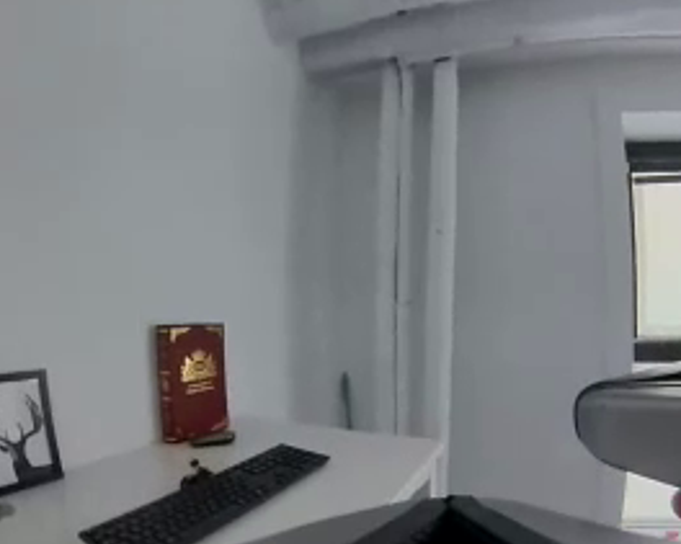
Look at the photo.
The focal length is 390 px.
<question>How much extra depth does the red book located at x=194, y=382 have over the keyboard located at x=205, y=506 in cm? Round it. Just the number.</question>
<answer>40</answer>
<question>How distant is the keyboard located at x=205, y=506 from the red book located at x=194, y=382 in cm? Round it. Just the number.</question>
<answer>43</answer>
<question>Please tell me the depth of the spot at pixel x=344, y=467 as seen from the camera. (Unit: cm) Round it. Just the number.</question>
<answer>70</answer>
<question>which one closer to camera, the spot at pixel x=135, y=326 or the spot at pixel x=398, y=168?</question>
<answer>spot at pixel x=135, y=326</answer>
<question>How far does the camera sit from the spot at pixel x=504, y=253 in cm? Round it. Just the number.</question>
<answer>128</answer>
